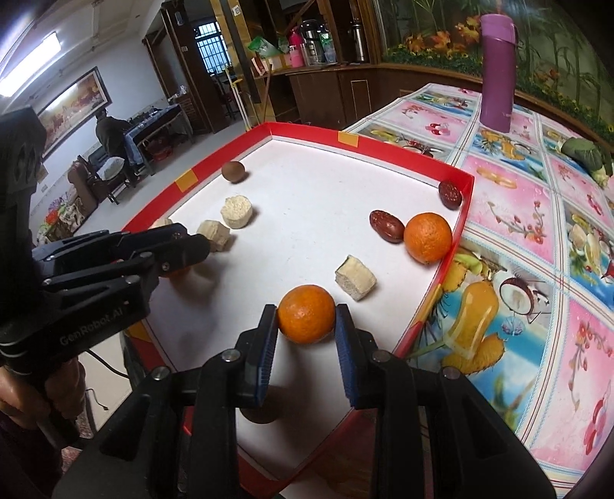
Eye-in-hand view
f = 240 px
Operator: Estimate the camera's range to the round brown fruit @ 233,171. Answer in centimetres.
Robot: 23.1 centimetres
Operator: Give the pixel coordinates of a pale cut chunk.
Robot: 356,282
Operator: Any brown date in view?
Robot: Yes
